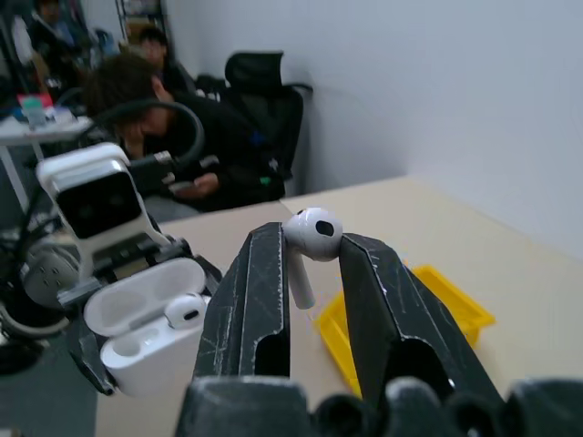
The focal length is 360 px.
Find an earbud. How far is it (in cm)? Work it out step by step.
Pixel: (185, 311)
Endpoints: (179, 296), (192, 326)
Apparent span = sqrt((192 - 179)**2 + (326 - 296)**2) = 33 px
Physical span ~ 1.4 cm
Depth = focal length * physical span / apparent span = 360 * 1.4 / 33 = 15.3 cm
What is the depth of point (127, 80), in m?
0.909
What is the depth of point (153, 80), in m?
0.942
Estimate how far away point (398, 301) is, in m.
0.065
